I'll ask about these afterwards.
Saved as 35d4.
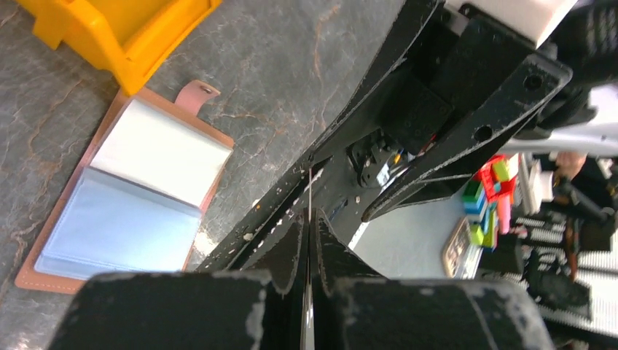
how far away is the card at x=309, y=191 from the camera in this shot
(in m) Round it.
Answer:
0.39 m
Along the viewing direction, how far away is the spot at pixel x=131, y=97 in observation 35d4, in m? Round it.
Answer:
0.22 m
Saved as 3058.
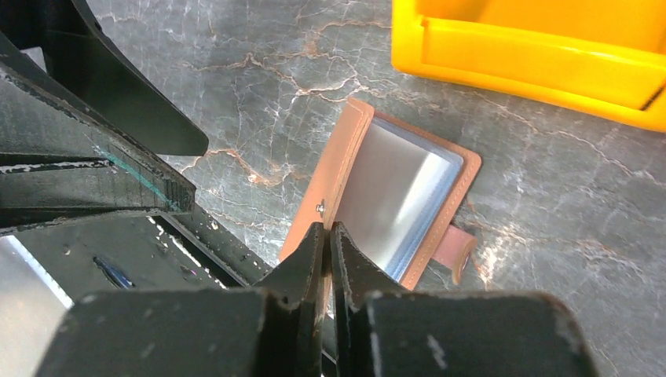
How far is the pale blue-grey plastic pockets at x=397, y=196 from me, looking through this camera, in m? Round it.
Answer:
0.19 m
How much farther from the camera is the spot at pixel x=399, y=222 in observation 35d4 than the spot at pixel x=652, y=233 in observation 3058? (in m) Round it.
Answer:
0.39 m
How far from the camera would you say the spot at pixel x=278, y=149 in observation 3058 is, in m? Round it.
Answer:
0.23 m
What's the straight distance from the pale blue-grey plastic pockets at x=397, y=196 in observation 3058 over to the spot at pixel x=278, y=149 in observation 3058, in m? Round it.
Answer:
0.09 m
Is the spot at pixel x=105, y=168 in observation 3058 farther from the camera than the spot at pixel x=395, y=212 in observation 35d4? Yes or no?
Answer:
no
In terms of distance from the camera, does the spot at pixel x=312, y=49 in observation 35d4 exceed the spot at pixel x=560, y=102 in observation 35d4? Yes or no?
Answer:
yes
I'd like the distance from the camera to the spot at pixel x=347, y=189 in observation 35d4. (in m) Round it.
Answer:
0.44 m
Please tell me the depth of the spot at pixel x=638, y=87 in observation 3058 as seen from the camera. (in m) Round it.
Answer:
0.13 m
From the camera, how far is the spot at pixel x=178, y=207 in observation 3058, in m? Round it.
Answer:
0.14 m
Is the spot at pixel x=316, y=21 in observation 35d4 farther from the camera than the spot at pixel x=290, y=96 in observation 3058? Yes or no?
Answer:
yes
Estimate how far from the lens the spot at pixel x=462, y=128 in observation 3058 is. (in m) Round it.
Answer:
0.18 m
